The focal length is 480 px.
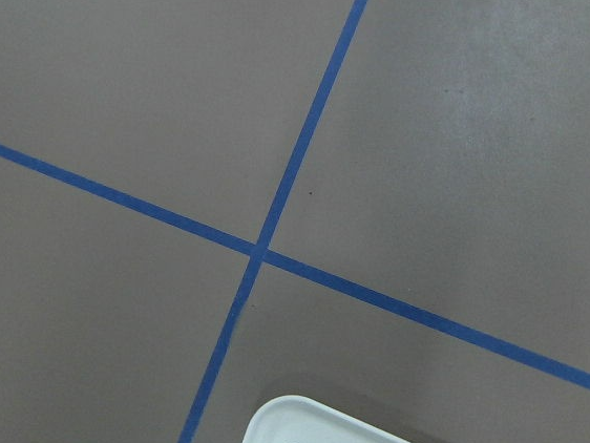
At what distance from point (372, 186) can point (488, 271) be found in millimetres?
105

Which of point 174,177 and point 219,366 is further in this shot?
point 174,177

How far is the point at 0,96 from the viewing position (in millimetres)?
440

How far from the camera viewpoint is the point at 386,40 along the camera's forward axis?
0.389 m

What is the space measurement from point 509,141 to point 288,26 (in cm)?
20.2

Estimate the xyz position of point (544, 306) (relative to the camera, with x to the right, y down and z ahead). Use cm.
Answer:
(17.6, 6.0, 34.2)

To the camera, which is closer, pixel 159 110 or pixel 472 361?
pixel 472 361

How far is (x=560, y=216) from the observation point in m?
0.349

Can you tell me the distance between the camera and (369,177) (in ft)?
1.231

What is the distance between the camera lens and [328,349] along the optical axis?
1.185 ft

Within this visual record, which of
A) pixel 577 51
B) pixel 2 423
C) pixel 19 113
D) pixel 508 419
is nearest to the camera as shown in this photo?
pixel 508 419

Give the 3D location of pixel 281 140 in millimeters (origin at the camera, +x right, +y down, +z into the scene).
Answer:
(-11, -66, 391)

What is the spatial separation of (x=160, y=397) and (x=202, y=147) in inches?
7.87

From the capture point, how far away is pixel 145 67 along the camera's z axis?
1.382 ft

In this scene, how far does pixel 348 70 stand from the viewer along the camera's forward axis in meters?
0.391

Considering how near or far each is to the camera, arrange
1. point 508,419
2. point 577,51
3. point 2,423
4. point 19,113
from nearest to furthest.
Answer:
point 508,419, point 577,51, point 2,423, point 19,113

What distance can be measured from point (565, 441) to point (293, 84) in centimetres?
32.7

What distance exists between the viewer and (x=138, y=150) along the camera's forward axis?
16.16 inches

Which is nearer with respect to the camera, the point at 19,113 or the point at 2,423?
the point at 2,423

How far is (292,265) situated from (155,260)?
112 mm

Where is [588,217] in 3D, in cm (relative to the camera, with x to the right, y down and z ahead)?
(21.1, -0.3, 34.6)

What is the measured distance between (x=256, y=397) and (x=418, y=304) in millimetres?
138

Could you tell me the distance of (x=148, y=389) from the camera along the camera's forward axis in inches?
14.90
